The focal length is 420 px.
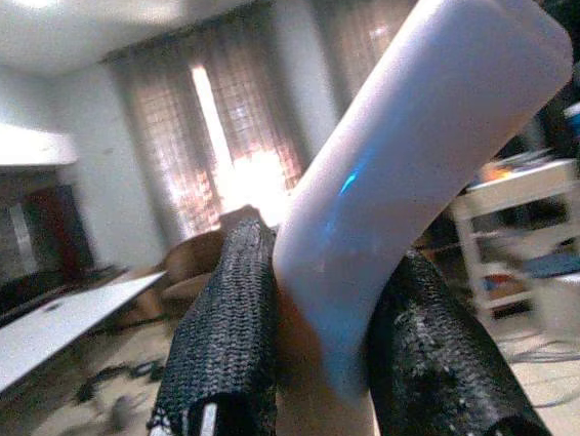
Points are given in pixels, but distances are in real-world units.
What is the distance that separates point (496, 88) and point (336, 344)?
0.048 meters

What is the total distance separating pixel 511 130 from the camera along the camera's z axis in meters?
0.068

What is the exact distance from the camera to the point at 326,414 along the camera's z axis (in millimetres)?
80

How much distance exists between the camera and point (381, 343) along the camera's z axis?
0.067 metres

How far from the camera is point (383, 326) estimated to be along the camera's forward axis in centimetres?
6.7

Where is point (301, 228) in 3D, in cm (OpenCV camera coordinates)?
(0.2, 0.2, 7.0)

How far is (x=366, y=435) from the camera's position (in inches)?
3.29

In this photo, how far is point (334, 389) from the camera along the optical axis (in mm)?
77

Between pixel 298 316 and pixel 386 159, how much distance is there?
30 mm

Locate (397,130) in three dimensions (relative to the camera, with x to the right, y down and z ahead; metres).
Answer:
(0.016, -0.013, 0.064)

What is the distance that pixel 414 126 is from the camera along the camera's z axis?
0.063 meters

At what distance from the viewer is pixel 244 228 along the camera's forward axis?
8.8cm

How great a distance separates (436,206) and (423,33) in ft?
0.088

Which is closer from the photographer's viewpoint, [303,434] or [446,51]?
[446,51]

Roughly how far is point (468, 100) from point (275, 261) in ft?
0.133

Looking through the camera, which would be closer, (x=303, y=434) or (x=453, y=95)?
(x=453, y=95)

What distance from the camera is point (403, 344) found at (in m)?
0.061

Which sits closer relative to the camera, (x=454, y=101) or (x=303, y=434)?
(x=454, y=101)

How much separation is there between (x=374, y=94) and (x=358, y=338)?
1.60 inches

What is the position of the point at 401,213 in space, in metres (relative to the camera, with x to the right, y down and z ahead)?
(0.017, -0.001, 0.066)

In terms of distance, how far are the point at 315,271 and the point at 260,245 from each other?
1.5 centimetres
